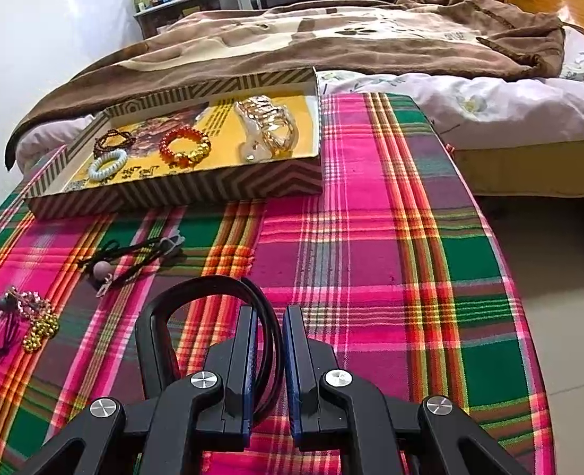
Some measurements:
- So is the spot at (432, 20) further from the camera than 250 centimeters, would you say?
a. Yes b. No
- b.
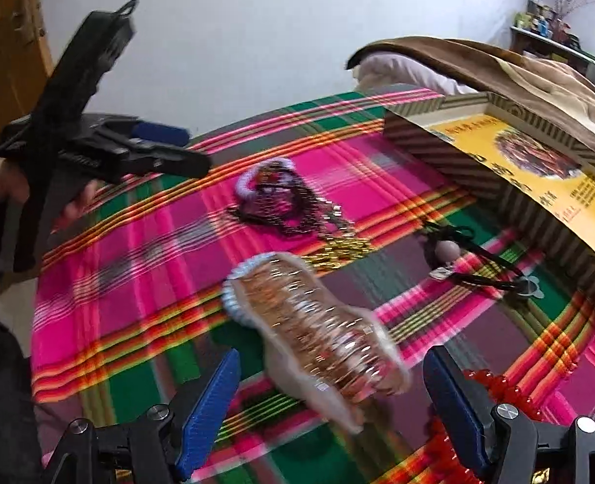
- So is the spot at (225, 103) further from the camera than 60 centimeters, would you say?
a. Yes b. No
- a.
